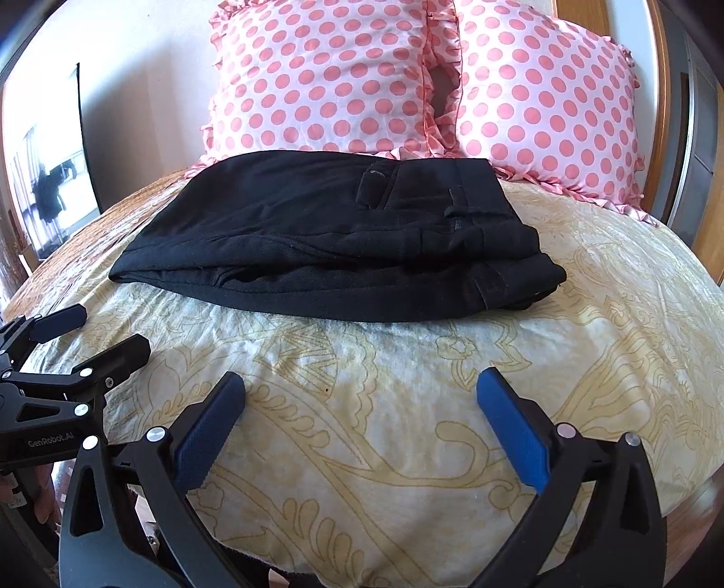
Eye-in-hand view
Looking at this photo, what's the depth of the point at (467, 130) in millimetres?
~390mm

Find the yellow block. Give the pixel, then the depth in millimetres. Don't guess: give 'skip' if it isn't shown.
skip

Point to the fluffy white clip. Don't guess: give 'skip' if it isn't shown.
skip

Locate the folded black fabric pants and estimate the distance from the camera (millimetres). Don't guess: give 'skip' if it isn't shown.
(326, 240), 138mm

